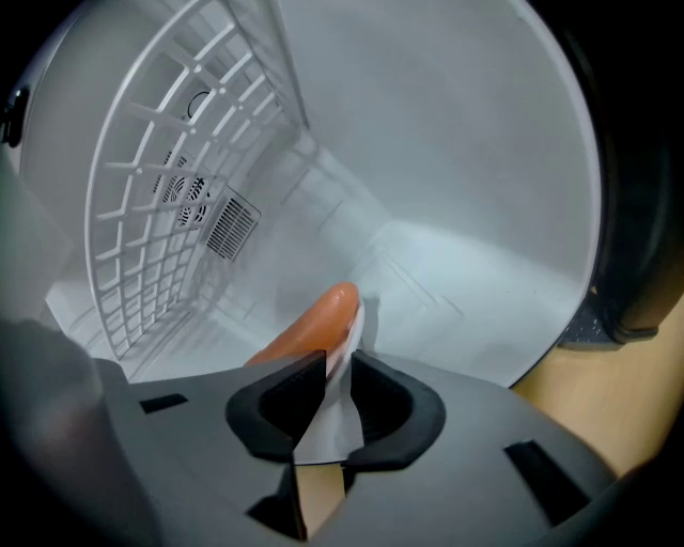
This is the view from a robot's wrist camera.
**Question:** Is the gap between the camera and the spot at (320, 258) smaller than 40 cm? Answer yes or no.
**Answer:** Yes.

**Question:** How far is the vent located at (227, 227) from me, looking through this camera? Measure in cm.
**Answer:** About 20.4 cm.

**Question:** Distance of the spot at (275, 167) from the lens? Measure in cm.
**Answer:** About 17.9 cm.

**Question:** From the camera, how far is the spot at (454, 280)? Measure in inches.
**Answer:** About 3.6 in.

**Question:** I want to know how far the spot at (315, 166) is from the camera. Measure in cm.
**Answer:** About 18.1 cm.

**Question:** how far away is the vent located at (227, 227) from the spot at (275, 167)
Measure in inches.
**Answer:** About 4.4 in.

